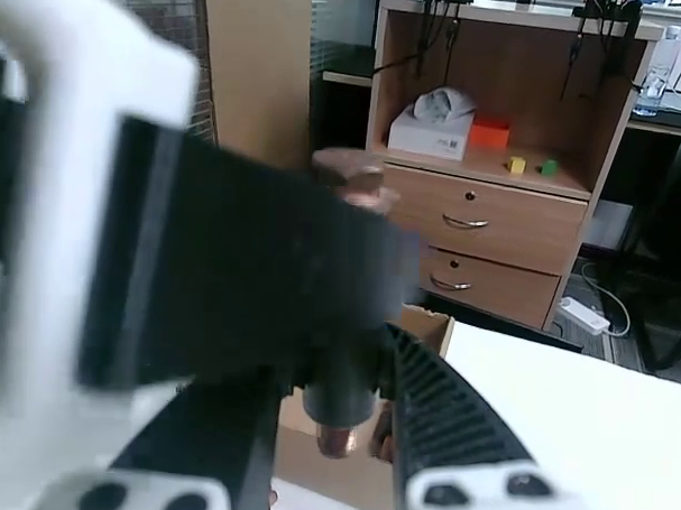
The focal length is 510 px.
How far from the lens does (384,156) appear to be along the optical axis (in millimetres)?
1072

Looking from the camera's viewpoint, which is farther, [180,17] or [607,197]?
[607,197]

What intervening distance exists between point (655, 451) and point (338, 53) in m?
1.41

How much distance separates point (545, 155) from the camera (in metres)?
1.13

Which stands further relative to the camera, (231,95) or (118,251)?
(231,95)

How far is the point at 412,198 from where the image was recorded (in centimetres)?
107.8

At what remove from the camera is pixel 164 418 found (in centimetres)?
9.4

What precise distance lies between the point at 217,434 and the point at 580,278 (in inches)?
68.56

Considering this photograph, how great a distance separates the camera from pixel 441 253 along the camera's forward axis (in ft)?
3.65

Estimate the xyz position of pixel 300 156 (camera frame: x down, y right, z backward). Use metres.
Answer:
(-0.281, -0.115, -1.440)

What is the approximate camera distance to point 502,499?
2.93 inches

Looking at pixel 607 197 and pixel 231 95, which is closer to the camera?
pixel 231 95

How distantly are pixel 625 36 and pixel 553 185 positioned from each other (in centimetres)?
27.8

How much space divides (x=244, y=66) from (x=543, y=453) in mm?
996

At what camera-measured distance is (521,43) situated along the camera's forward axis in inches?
42.89

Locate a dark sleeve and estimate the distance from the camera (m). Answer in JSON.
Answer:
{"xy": [342, 397], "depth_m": 0.124}

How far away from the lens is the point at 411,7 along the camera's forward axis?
0.93 metres

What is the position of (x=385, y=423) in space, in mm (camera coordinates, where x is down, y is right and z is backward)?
(117, 31, -353)
